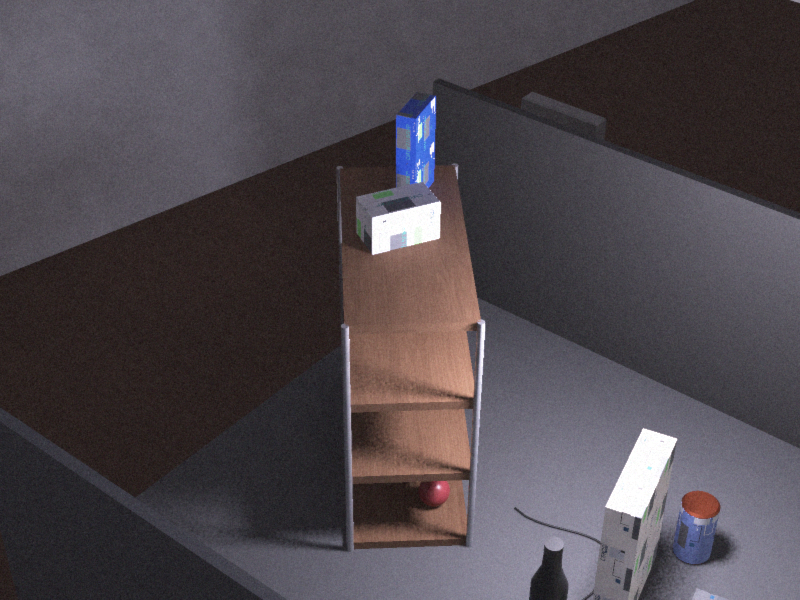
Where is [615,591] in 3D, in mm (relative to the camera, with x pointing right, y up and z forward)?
(346, -468, 2116)

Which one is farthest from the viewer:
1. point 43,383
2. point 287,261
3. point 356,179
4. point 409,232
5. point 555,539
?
point 287,261

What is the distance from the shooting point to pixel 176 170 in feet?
15.73

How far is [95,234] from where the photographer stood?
15.401 ft

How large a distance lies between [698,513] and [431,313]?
1.962ft

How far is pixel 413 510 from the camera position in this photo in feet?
7.80

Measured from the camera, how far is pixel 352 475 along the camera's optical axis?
2.22 m

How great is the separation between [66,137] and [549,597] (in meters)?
2.90

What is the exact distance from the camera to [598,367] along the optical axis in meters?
2.73

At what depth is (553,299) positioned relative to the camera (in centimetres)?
277.1

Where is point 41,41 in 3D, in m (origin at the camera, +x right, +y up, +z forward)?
(-1.140, 0.822, 4.190)

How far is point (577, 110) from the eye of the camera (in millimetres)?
3172

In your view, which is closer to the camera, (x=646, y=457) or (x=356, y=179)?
(x=646, y=457)

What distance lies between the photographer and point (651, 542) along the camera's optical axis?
2.20 m

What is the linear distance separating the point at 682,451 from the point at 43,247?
2753mm

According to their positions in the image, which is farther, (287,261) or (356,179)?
(287,261)

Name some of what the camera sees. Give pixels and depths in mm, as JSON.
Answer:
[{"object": "box", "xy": [397, 217], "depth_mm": 2152}]

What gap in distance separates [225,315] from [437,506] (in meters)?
2.09
